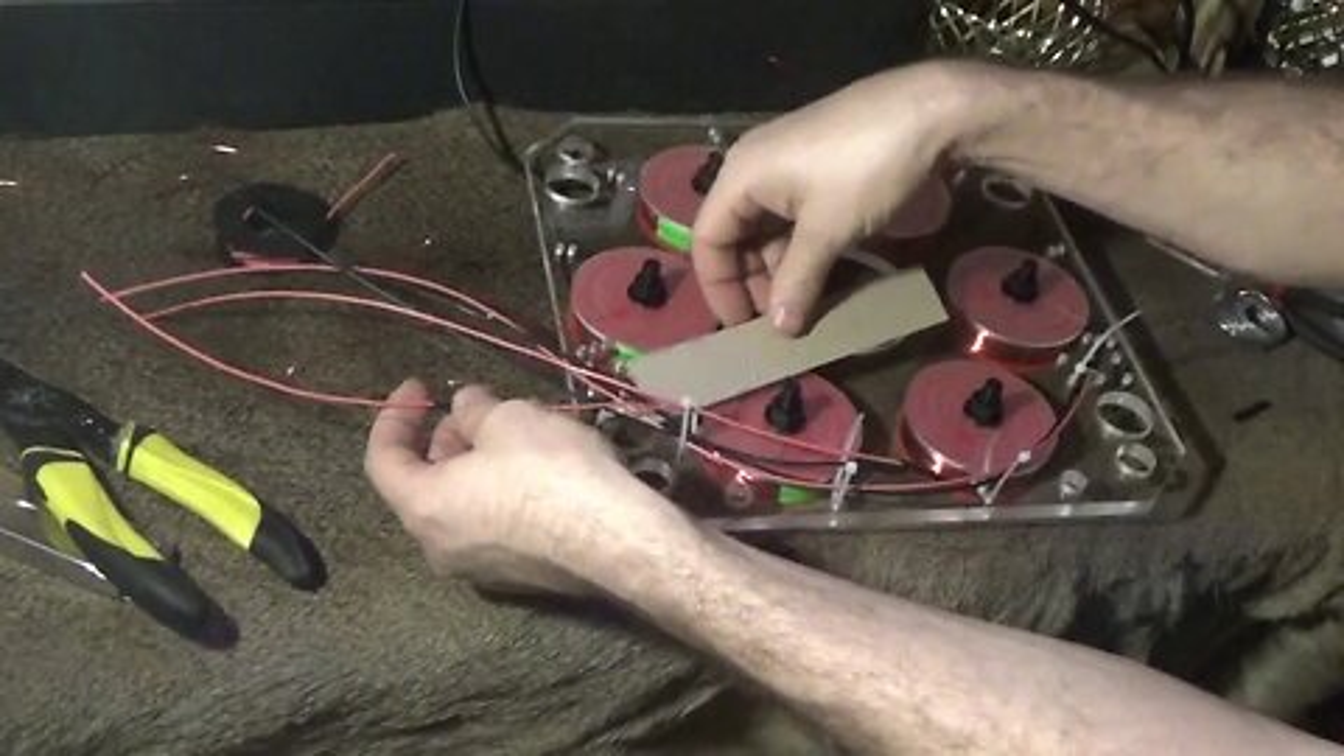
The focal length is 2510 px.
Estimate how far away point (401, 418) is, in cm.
100.5
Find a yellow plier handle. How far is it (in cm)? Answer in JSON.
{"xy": [121, 547], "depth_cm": 94.4}
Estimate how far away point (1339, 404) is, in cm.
115.4
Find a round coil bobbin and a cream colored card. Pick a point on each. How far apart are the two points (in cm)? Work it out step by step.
Round coil bobbin: at (774, 438), depth ≈ 102.4 cm
Cream colored card: at (788, 354), depth ≈ 105.3 cm
Difference across the image ≈ 3.5 cm
Depth difference = 105.3 − 102.4 = 2.9 cm
Distance = √(difference across the image² + depth difference²) = √(3.5² + 2.9²) = 4.5 cm
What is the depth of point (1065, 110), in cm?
107.2
